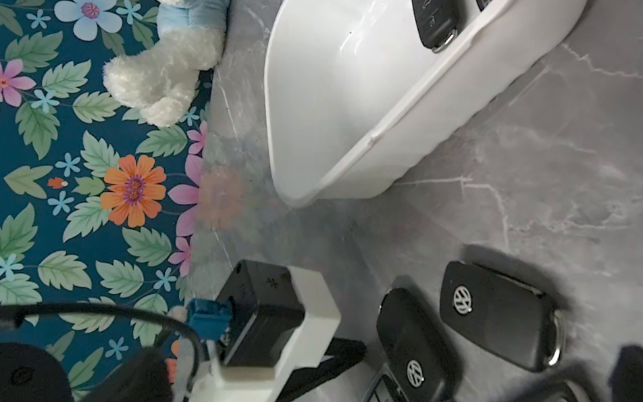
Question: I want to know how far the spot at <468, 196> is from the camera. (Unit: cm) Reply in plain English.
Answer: Relative to the camera, the spot at <468, 196> sits at a depth of 25.3 centimeters.

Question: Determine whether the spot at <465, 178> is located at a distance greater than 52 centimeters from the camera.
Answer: no

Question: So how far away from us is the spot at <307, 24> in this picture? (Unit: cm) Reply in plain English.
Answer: The range from the camera to the spot at <307, 24> is 35.4 centimeters.

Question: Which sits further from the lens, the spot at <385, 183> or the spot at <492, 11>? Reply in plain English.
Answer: Given the spot at <492, 11> and the spot at <385, 183>, the farther one from the lens is the spot at <385, 183>.

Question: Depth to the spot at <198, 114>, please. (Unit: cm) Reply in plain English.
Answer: The spot at <198, 114> is at a depth of 79.8 centimeters.

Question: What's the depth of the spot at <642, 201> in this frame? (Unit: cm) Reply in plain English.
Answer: The spot at <642, 201> is at a depth of 17.4 centimeters.

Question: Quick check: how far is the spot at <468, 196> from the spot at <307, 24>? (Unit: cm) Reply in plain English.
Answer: The direct distance between the spot at <468, 196> and the spot at <307, 24> works out to 19.0 centimeters.

